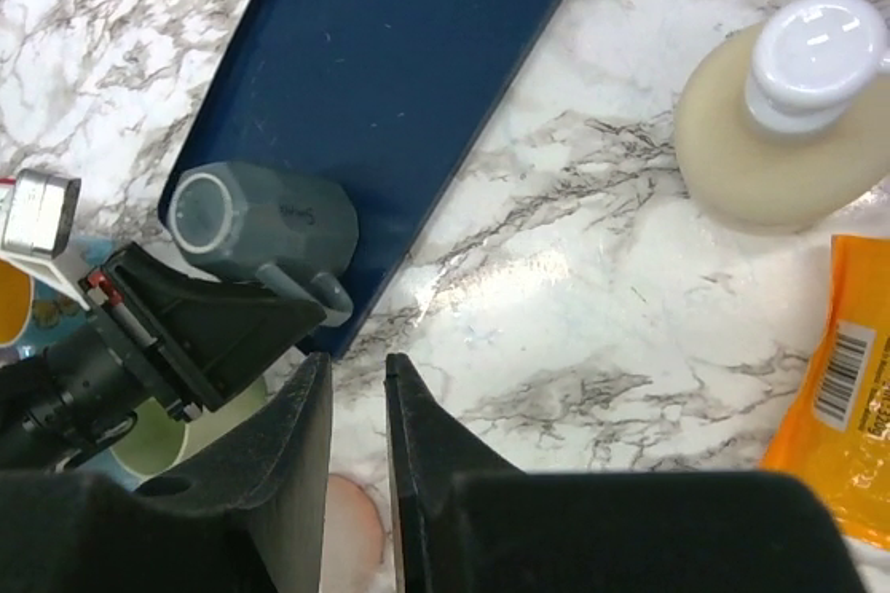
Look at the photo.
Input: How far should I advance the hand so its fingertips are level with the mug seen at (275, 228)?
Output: Roughly 182 millimetres.
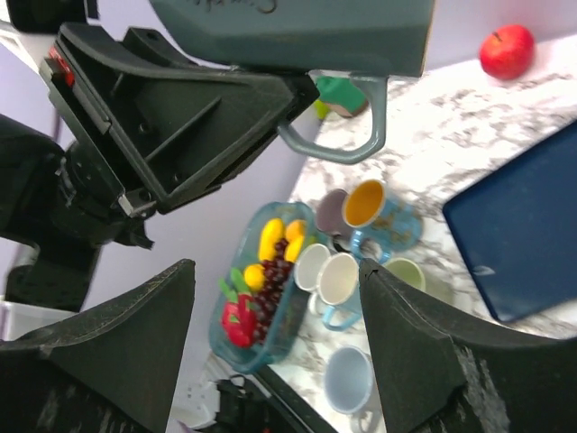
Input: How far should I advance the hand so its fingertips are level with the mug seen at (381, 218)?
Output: Roughly 264 millimetres.
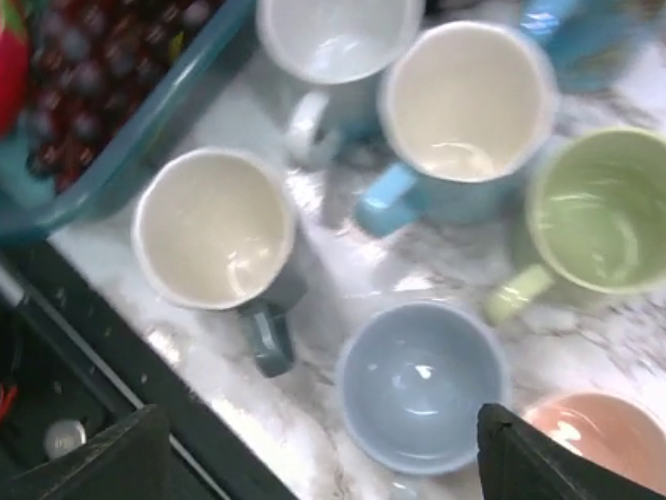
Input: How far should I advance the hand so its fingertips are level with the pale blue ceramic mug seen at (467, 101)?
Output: Roughly 230 millimetres.
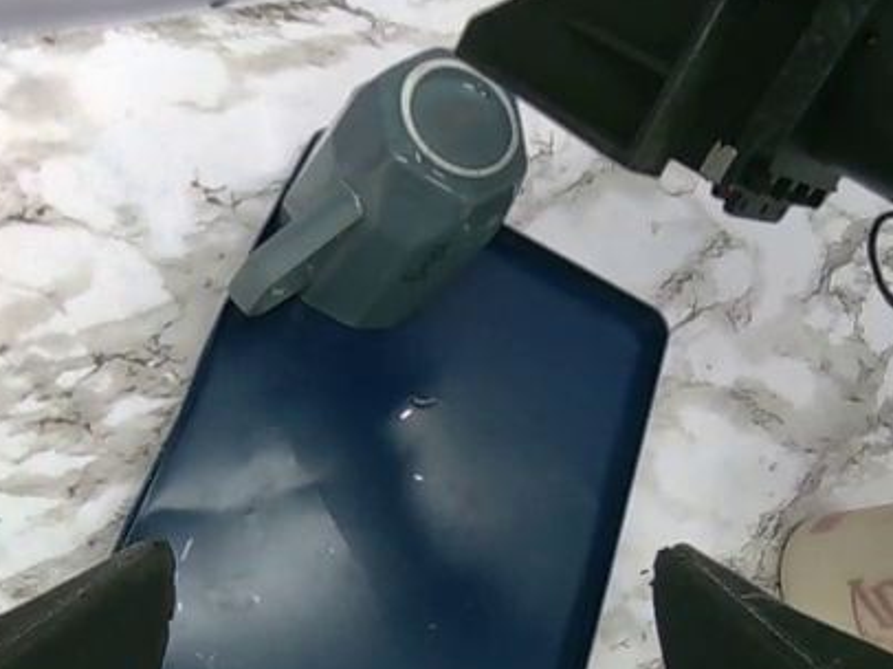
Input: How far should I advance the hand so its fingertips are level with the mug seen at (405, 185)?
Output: Roughly 190 millimetres.
